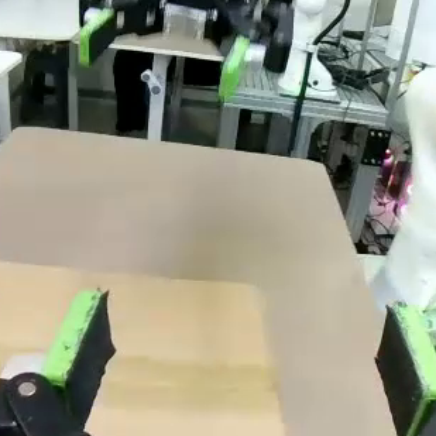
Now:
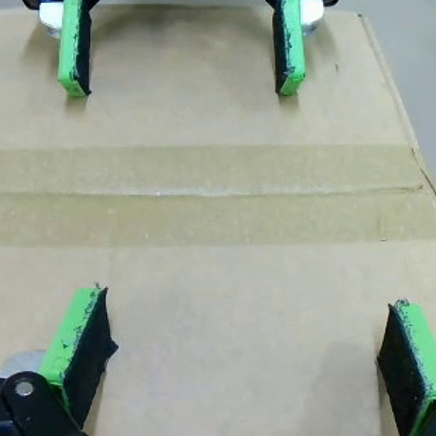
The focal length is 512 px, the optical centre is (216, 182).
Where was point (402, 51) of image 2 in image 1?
[312, 298]
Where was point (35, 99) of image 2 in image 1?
hidden
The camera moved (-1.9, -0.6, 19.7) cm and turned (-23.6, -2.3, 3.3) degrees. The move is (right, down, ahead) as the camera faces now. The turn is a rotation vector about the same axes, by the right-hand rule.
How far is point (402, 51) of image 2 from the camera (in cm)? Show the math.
Match in image 1: (312, 298)
Lens distortion: too large to triangulate
Estimated depth ≈ 42.0 cm
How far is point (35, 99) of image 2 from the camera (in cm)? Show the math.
Match in image 1: hidden, so can't triangulate
Estimated depth ≈ 21.6 cm
